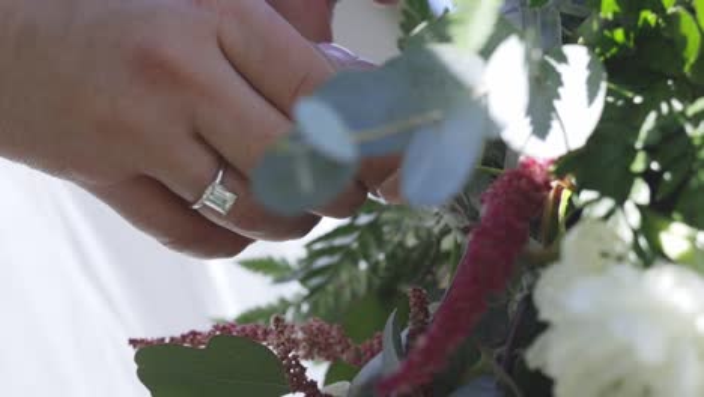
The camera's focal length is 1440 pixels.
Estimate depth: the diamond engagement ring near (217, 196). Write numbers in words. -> six hundred sixty-seven millimetres
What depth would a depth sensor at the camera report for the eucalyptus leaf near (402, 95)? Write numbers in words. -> four hundred seven millimetres
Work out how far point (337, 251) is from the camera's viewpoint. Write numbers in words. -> nine hundred ninety-four millimetres
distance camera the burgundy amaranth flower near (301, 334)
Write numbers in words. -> six hundred fifty-four millimetres
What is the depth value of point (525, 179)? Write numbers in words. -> four hundred fifty-two millimetres
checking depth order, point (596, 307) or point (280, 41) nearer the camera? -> point (596, 307)
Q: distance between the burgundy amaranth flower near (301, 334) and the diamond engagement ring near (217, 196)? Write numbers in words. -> seventy-five millimetres
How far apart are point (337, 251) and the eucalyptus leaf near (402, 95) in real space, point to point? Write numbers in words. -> five hundred ninety-one millimetres
